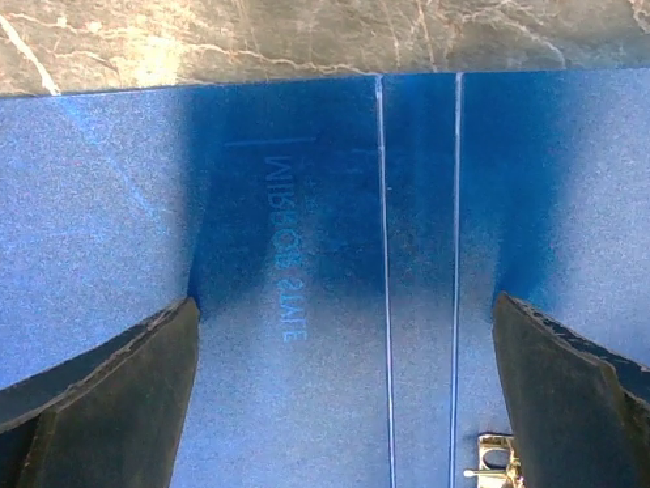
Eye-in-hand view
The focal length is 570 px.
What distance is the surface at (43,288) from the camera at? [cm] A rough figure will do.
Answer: 15 centimeters, roughly.
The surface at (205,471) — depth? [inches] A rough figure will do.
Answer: The camera is 7 inches from the surface at (205,471).
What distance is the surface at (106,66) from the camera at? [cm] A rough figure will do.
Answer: 13 centimeters, roughly.
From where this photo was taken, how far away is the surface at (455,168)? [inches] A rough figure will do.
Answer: The camera is 5 inches from the surface at (455,168).
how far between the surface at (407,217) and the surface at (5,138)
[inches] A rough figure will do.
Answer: Estimated: 4 inches.
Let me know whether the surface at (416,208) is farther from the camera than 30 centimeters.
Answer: nope
